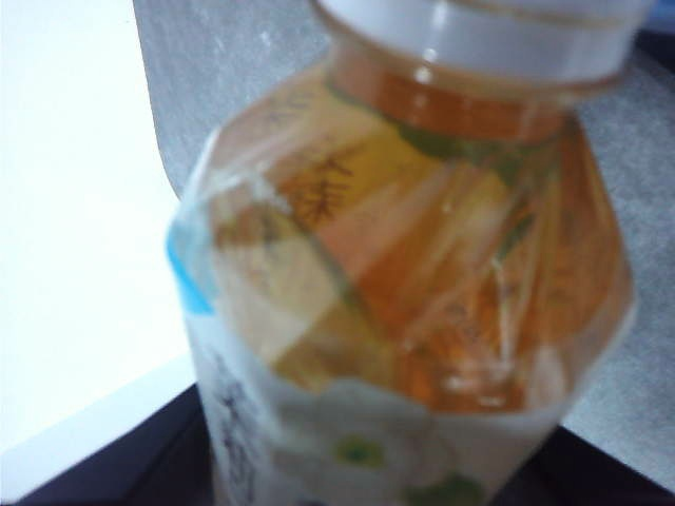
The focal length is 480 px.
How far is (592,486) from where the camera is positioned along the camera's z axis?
68 mm

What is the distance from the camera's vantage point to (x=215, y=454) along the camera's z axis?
0.100 m

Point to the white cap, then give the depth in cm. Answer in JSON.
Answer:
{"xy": [497, 37], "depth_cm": 23.7}

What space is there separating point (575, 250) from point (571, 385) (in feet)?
0.247

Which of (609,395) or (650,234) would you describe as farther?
(609,395)

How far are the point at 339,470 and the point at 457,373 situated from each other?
0.041 metres

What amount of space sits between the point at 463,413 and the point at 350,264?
6.79 inches

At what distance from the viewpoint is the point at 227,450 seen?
0.349 ft

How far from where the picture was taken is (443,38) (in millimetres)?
252

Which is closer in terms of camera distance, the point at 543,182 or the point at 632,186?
the point at 632,186

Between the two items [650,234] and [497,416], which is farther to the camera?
[650,234]

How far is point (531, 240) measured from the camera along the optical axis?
0.812 ft

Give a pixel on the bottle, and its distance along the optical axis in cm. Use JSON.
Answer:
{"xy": [411, 296], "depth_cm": 25.2}

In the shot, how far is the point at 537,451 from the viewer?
7.8cm

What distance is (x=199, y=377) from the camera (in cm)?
10.5

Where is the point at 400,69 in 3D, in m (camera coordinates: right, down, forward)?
(0.032, -0.107, 0.277)

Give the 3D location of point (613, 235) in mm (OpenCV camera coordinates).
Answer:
(126, -8, 226)

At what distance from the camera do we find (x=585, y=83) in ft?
0.750

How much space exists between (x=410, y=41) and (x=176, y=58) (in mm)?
355
